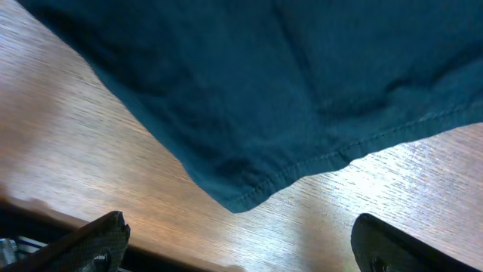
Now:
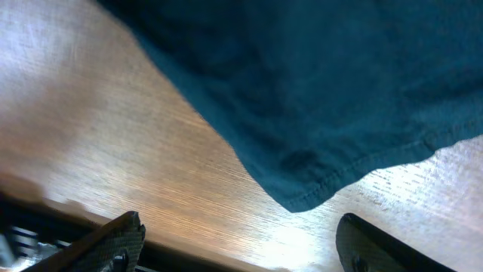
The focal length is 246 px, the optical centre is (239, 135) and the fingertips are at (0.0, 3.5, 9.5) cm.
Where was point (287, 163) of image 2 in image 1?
[223, 169]
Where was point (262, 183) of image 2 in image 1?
[202, 187]
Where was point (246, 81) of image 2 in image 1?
[181, 97]
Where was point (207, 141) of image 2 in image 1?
[153, 147]
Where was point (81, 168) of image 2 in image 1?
[40, 168]
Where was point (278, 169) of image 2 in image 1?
[214, 174]
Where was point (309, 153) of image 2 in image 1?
[244, 160]
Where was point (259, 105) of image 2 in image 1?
[194, 118]
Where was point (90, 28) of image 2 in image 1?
[42, 42]
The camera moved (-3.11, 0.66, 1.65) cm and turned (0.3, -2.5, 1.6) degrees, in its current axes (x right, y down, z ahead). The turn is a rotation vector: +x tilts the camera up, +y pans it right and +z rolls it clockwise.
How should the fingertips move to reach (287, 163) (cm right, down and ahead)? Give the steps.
Same point in image 1: (223, 169)
Lens distortion: small
With the camera's turn undone = (223, 169) rotated by (-0.3, 2.5, -1.6) degrees = (235, 171)
Disparity in x = 235 − 287 = -52 px
Pixels from centre = 235 − 239 = -4 px
Depth = (focal length × move right − pixels from centre × move ahead) ÷ disparity = (246 × (-3.11) − (-4) × 1.65) ÷ (-52) = (-765.06 − (-6.6)) ÷ (-52) = -758.46 ÷ (-52) = 14.6 cm
Right of the camera = (x − centre x) × depth ÷ focal length = (287 − 239) × 14.6 ÷ 246 = 2.8 cm
Down from the camera = (y − centre y) × depth ÷ focal length = (163 − 135) × 14.6 ÷ 246 = 1.7 cm
Offset = (right, down, depth) − fingertips = (2.8, 1.7, 14.6) − (0.0, 3.5, 9.5) = (2.8, -1.8, 5.1) cm
Would closing now pinch that exact spot? no
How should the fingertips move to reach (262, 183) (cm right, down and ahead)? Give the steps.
Same point in image 1: (202, 187)
Lens distortion: small
With the camera's turn undone = (202, 187) rotated by (-0.3, 2.5, -1.6) degrees = (214, 189)
Disparity in x = 214 − 262 = -48 px
Pixels from centre = 214 − 239 = -25 px
Depth = (focal length × move right − pixels from centre × move ahead) ÷ disparity = (246 × (-3.11) − (-25) × 1.65) ÷ (-48) = (-765.06 − (-41.25)) ÷ (-48) = -723.81 ÷ (-48) = 15.1 cm
Right of the camera = (x − centre x) × depth ÷ focal length = (262 − 239) × 15.1 ÷ 246 = 1.4 cm
Down from the camera = (y − centre y) × depth ÷ focal length = (183 − 135) × 15.1 ÷ 246 = 2.9 cm
Offset = (right, down, depth) − fingertips = (1.4, 2.9, 15.1) − (0.0, 3.5, 9.5) = (1.4, -0.6, 5.6) cm
Would closing now pinch that exact spot? no
